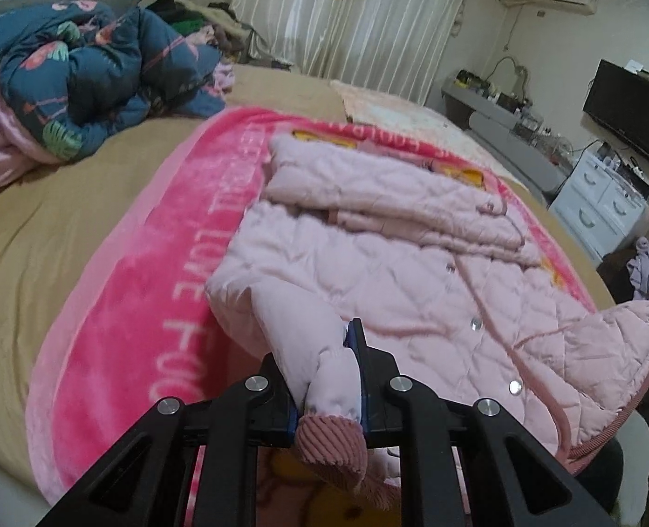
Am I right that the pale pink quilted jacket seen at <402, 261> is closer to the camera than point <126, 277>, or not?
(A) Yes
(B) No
(B) No

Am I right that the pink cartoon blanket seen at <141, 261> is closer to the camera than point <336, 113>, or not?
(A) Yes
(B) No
(A) Yes

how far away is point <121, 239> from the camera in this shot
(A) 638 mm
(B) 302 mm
(B) 302 mm

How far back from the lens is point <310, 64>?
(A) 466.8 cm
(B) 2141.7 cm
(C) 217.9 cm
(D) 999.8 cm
(C) 217.9 cm

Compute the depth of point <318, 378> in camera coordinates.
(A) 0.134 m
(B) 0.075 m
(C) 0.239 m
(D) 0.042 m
(B) 0.075 m

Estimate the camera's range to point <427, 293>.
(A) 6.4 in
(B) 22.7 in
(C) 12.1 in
(C) 12.1 in

